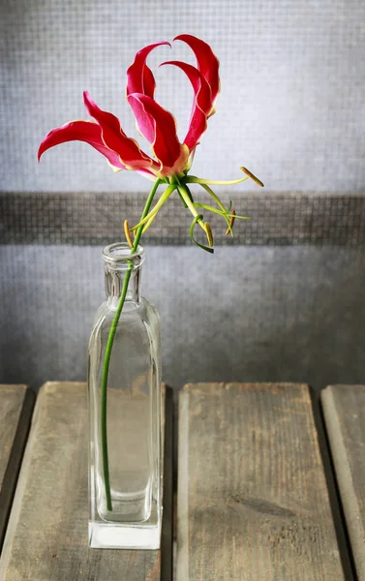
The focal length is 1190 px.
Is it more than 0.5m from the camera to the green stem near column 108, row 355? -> Yep
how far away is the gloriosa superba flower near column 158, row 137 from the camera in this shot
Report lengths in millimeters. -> Approximately 742mm
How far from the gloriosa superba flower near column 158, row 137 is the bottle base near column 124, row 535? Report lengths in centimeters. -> Approximately 29.0cm
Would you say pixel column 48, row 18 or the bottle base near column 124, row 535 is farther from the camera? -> Pixel column 48, row 18
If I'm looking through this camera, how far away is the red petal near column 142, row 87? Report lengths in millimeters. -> Approximately 760mm
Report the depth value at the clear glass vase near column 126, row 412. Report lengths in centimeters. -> Approximately 83.2cm
